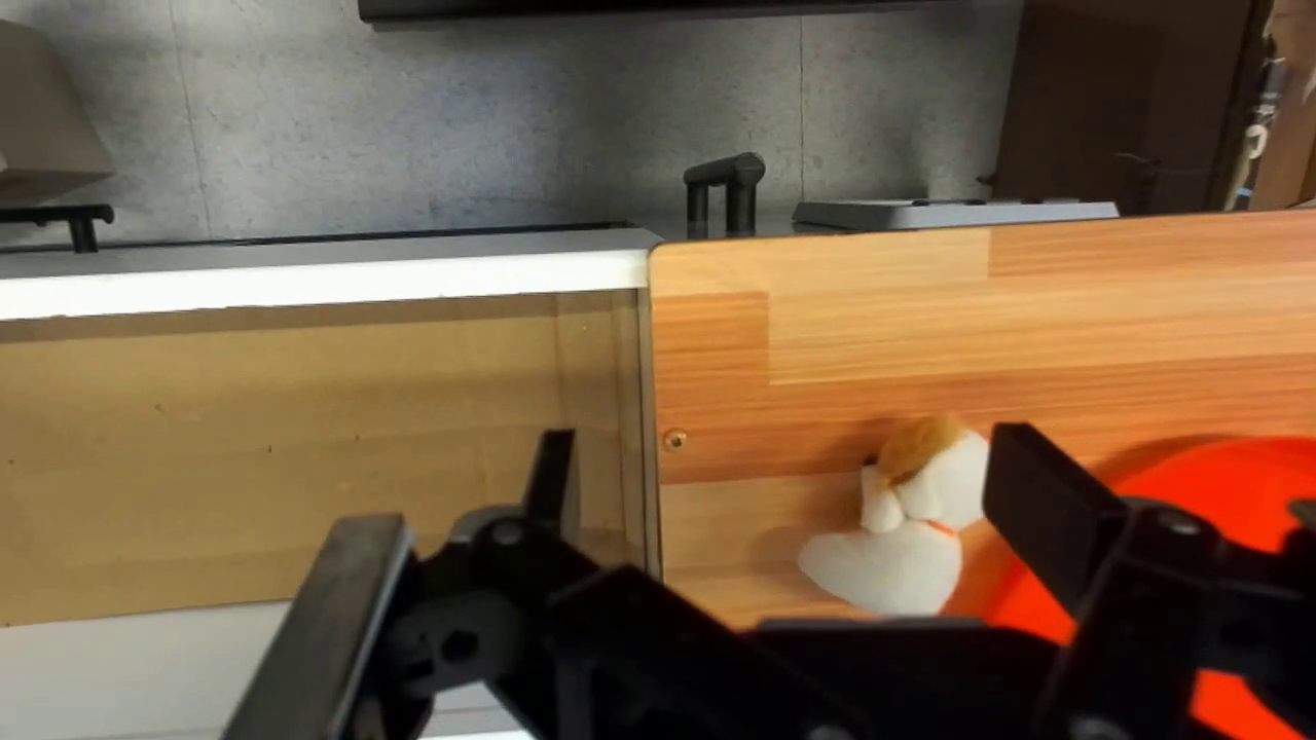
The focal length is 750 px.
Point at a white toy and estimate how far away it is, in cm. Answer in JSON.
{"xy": [884, 566], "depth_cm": 23.7}
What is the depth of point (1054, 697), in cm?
7.4
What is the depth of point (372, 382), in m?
0.329
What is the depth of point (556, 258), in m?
0.248
